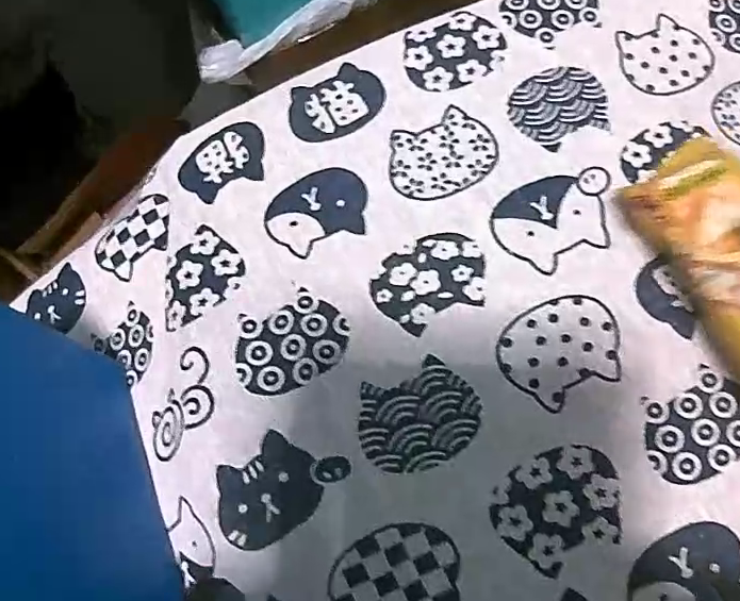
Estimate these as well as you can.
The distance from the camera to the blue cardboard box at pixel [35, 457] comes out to 16.9 centimeters.
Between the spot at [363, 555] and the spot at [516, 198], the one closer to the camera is the spot at [363, 555].
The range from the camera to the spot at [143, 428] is 23.4 centimeters.
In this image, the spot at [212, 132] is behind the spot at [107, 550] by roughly 9.2 centimeters.
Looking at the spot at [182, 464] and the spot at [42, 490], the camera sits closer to the spot at [42, 490].
